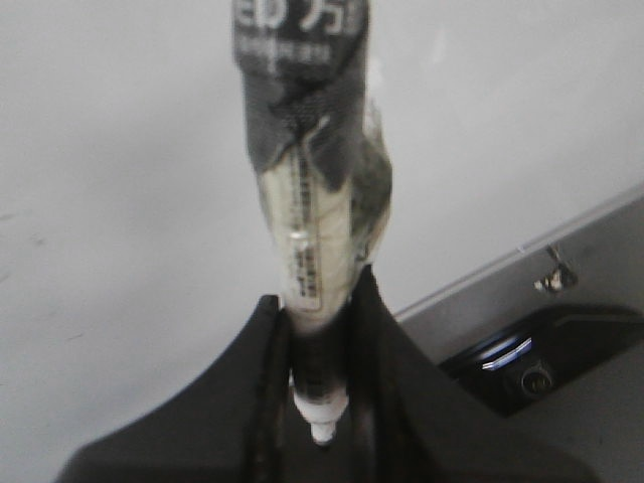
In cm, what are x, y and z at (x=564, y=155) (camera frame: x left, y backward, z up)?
(-15.3, -31.6, 4.0)

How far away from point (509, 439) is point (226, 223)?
0.634ft

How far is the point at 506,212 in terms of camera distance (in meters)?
0.339

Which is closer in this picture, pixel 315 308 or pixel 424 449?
pixel 424 449

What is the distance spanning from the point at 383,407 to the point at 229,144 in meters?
0.155

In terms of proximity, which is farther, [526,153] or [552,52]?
[526,153]

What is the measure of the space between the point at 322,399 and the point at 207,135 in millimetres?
124

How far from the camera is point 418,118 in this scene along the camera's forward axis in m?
0.244

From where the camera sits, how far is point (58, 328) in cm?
24.6

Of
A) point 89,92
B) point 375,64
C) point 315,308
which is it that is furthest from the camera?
point 375,64

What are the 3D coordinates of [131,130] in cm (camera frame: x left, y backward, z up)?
(7.3, -18.8, 3.4)

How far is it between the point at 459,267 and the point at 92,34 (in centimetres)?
28.9

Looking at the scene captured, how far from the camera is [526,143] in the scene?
0.959ft

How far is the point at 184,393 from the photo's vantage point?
77 millimetres

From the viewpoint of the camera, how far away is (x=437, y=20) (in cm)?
20.9

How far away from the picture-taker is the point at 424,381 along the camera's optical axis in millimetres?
80

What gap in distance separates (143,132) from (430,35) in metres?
0.125

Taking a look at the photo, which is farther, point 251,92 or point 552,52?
point 552,52

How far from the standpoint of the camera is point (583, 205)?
38.0 centimetres

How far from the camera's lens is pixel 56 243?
0.692ft

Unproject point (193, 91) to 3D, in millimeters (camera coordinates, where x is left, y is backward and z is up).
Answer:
(49, -187, 48)

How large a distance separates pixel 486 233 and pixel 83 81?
27.2cm

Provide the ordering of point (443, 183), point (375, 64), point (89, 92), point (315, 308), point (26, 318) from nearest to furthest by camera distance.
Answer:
point (315, 308)
point (89, 92)
point (375, 64)
point (26, 318)
point (443, 183)
